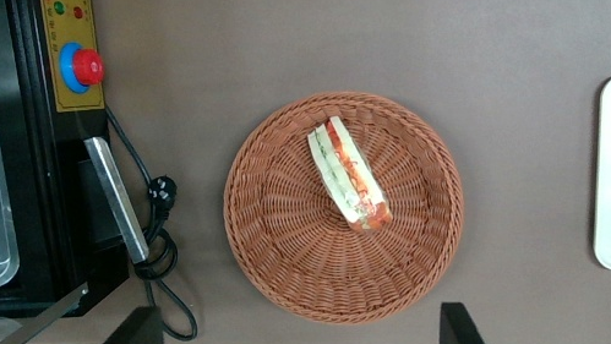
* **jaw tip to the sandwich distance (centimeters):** 36
